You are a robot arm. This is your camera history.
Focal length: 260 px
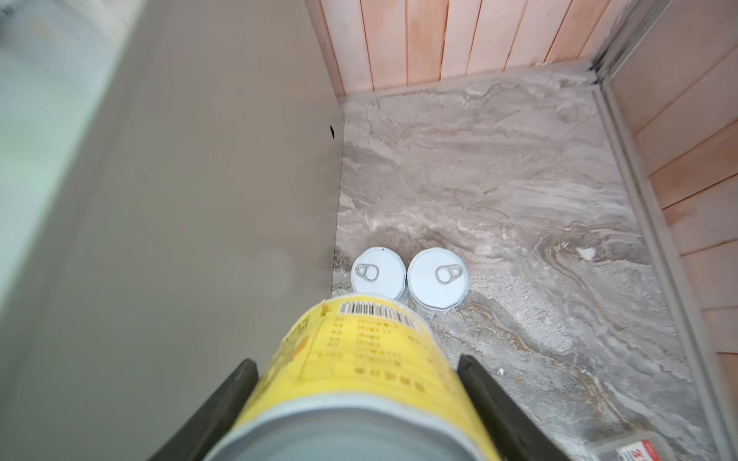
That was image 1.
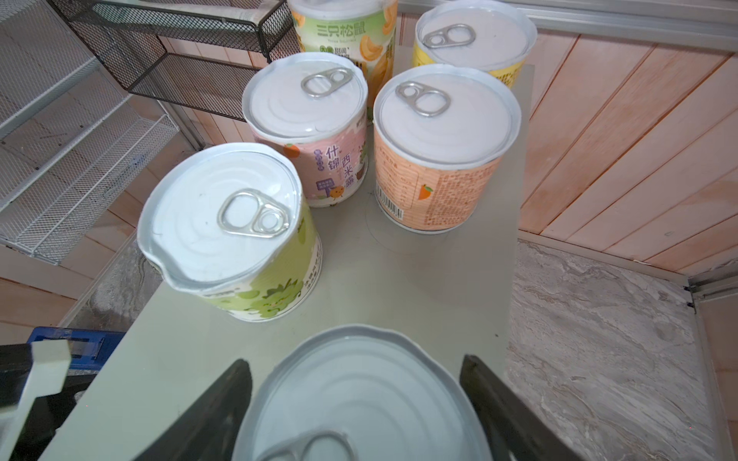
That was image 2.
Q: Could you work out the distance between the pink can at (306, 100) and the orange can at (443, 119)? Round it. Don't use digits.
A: three inches
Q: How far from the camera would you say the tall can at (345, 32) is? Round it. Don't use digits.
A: six inches
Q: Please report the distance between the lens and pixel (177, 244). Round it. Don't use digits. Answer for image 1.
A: six inches
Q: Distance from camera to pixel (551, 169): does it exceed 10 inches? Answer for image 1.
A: yes
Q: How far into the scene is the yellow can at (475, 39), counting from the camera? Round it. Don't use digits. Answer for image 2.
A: seven inches
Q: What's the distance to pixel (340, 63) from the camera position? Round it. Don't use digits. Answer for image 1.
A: twenty inches
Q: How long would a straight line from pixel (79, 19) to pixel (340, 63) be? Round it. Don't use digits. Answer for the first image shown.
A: eighteen inches
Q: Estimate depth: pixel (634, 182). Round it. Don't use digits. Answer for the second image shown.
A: sixteen inches
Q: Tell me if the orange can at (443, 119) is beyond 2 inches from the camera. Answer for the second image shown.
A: yes
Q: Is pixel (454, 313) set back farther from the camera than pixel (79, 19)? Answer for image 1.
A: yes
